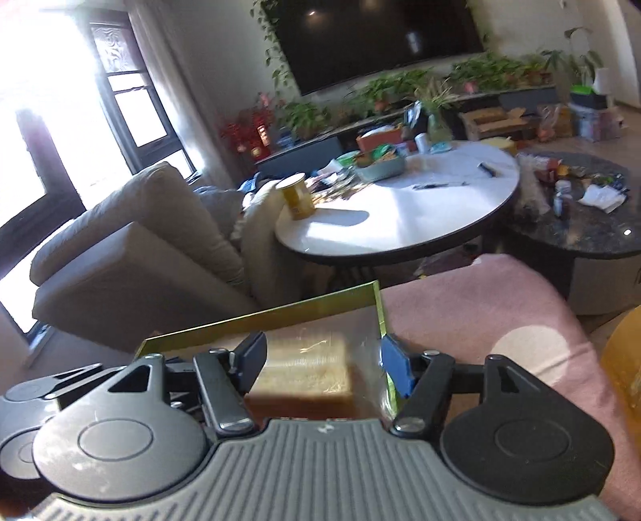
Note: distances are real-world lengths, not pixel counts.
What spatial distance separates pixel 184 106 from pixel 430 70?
192.6 centimetres

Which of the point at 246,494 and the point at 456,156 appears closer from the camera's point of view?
the point at 246,494

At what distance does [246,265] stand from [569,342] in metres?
0.690

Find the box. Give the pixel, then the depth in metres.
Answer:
(261,321), 0.283 metres

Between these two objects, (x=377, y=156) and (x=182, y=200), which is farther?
(x=377, y=156)

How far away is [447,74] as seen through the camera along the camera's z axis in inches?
74.38

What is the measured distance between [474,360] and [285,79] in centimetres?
240.8

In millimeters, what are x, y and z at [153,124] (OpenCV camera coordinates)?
(-1273, -1063, 1780)

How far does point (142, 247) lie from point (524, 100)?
2630 millimetres

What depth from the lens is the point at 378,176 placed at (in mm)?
895

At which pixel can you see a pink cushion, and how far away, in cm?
(481,313), 25.4 cm

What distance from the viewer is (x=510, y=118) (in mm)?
1662

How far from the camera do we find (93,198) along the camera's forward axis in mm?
1218

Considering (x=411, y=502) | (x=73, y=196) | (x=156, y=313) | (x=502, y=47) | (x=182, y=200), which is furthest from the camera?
(x=502, y=47)

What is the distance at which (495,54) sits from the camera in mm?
1696

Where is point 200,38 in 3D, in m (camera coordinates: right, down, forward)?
(-1.031, -1.910, 1.784)

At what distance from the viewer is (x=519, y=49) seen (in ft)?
5.303

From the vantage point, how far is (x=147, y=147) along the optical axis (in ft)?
5.462

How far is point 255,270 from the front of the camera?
75.9cm

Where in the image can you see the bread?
(309, 373)
